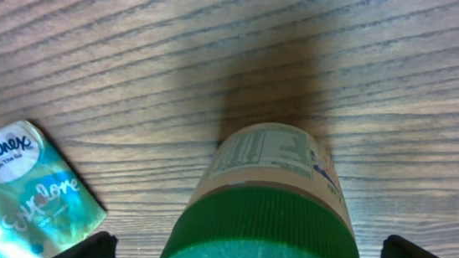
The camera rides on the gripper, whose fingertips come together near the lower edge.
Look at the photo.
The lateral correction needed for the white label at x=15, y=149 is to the left.
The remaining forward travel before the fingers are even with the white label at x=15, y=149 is 54 millimetres.
